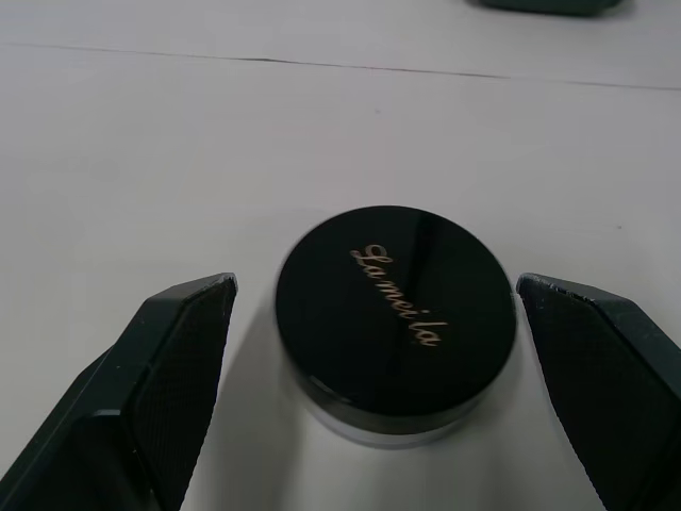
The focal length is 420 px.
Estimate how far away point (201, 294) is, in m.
0.08
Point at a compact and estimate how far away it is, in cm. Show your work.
Position in the image: (396, 320)
Endpoints: (316, 227), (467, 401)
Size in pixels = √((467 − 316)² + (401 − 227)²) = 230 px
Real size ≈ 5.2 cm
Depth = focal length × real size ÷ size in pixels = 420 × 5.2 ÷ 230 = 9.5 cm
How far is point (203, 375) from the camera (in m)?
0.08
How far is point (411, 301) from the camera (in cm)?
9.2
